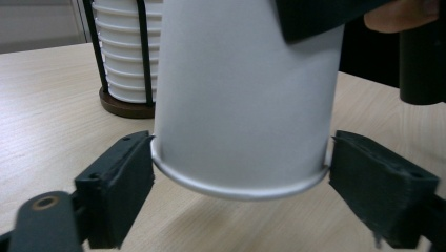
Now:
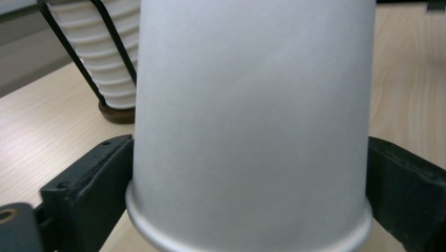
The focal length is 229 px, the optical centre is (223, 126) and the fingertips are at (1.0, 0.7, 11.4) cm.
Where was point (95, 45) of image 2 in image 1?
[120, 35]
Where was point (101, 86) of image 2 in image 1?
[110, 73]
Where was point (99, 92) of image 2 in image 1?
[105, 79]
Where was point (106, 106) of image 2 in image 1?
[107, 94]
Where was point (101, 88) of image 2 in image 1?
[109, 75]
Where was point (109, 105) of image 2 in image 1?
[111, 94]
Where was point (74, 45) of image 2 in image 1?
[98, 28]
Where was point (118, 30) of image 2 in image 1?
[148, 29]
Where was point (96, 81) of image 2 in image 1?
[106, 67]
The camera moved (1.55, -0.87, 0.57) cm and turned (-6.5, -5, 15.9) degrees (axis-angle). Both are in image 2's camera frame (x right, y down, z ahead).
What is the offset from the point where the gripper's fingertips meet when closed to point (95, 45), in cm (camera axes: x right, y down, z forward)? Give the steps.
Same point in image 1: (120, 35)
Lens distortion: small
Corrected for the turn = (120, 35) rotated by (6.5, 5, -15.9) degrees = (115, 38)
Disparity in x = 115 - 95 = 20 px
Pixels from centre = 115 - 223 = -108 px
Depth = (focal length * move right - pixels from centre * move ahead) / disparity = (229 * 1.55 - (-108) * 0.57) / 20 = (354.95 - (-61.56)) / 20 = 416.51 / 20 = 20.8 cm
Right of the camera ≈ -11.7 cm
Down from the camera ≈ -7.5 cm
Offset = (right, down, depth) - fingertips = (-11.7, -7.5, 20.8) - (1.0, 0.7, 11.4) = (-12.7, -8.2, 9.4) cm
Would the fingertips close on that exact spot? no
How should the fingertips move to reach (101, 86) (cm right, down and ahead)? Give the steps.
Same point in image 1: (110, 73)
Lens distortion: small
Corrected for the turn = (110, 73) rotated by (6.5, 5, -15.9) degrees = (118, 78)
Disparity in x = 118 - 101 = 17 px
Pixels from centre = 118 - 223 = -105 px
Depth = (focal length * move right - pixels from centre * move ahead) / disparity = (229 * 1.55 - (-105) * 0.57) / 17 = (354.95 - (-59.85)) / 17 = 414.8 / 17 = 24.4 cm
Right of the camera = (x - centre x) * depth / focal length = (101 - 223) * 24.4 / 229 = -13.0 cm
Down from the camera = (y - centre y) * depth / focal length = (86 - 126) * 24.4 / 229 = -4.3 cm
Offset = (right, down, depth) - fingertips = (-13.0, -4.3, 24.4) - (1.0, 0.7, 11.4) = (-14.0, -5.0, 13.0) cm
Would the fingertips close on that exact spot? no
